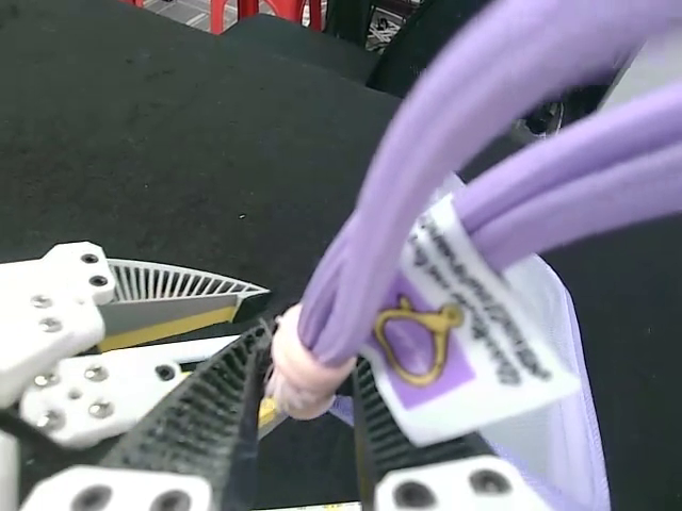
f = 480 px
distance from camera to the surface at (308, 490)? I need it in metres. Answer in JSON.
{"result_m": 0.243}
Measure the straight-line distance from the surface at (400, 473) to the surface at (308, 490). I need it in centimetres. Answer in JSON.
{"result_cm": 18.9}
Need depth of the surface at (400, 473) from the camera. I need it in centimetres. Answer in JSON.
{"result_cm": 7.6}
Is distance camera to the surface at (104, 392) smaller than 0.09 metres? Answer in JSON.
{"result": false}
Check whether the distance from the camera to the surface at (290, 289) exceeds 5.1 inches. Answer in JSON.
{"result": true}
